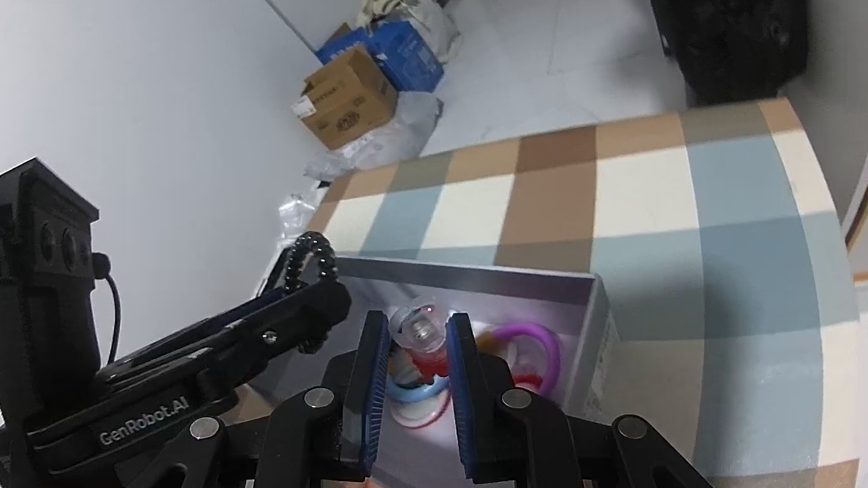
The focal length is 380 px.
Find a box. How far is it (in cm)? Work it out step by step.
Location: (348, 97)
Opposite edges: (307, 127), (383, 74)
Size in the image = sqrt((383 - 307)**2 + (127 - 74)**2) = 93 px
Real size ~ 29.5 cm
Depth = focal length * real size / size in the image = 380 * 29.5 / 93 = 120.5 cm
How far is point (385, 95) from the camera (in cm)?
115.0
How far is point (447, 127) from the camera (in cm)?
119.9
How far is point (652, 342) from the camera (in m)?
0.150
